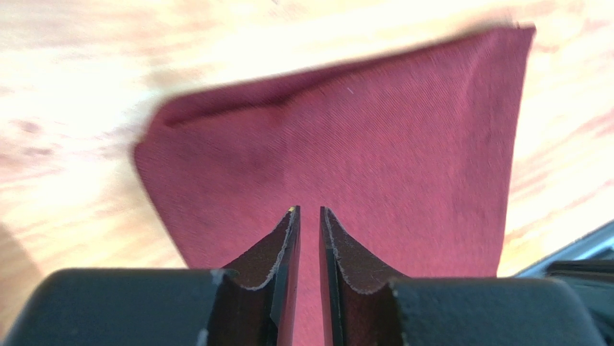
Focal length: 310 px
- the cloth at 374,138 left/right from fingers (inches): right: 1.6
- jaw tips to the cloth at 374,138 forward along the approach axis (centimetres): 6.9
